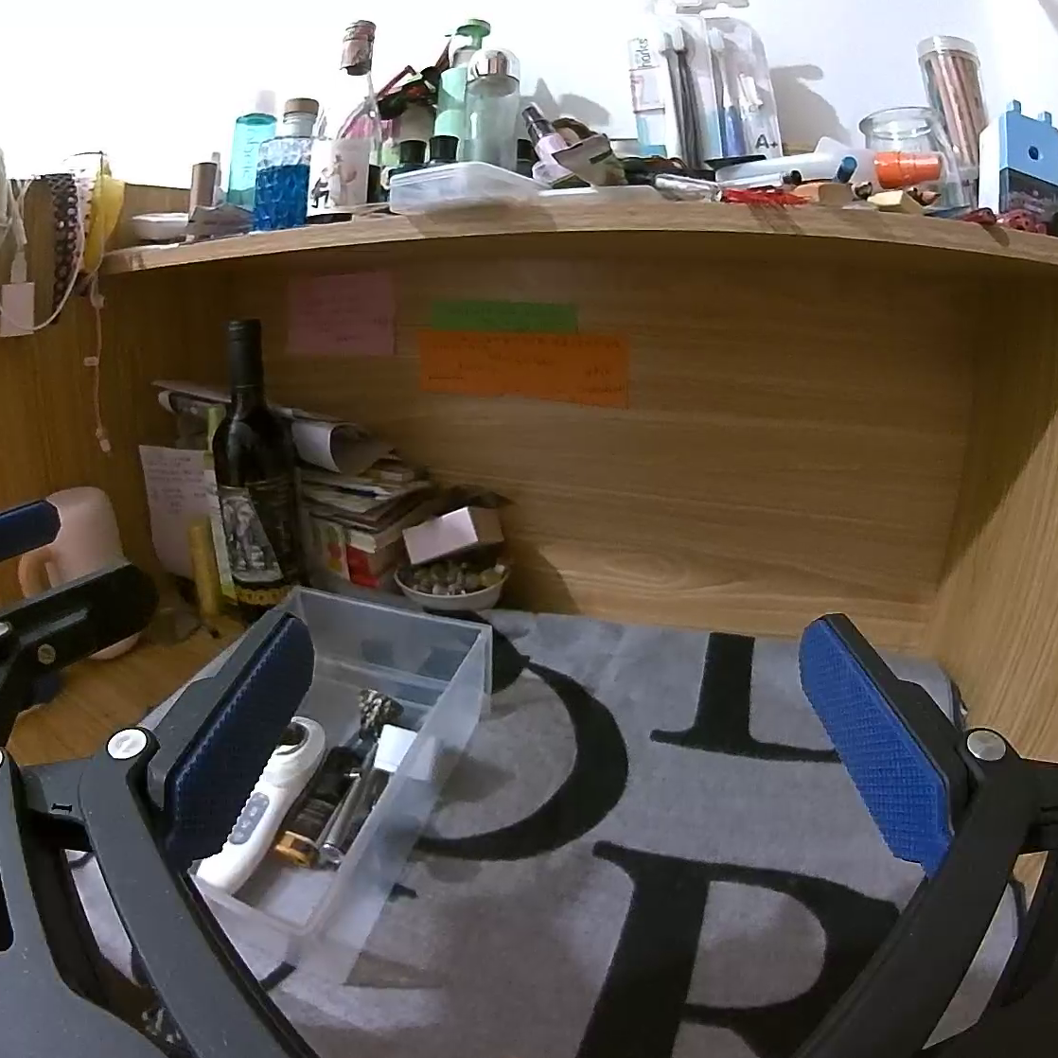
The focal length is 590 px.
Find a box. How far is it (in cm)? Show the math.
Location: (466, 529)
Edge pixels: (405, 546), (498, 520)
Apparent size = √((498 - 405)² + (546 - 520)²) = 97 px
Physical size ≈ 9.2 cm
Distance from the camera = focal length × physical size / apparent size = 590 × 9.2 / 97 = 56.0 cm
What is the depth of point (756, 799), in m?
0.318
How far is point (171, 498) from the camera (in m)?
0.516
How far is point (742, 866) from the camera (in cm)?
26.5
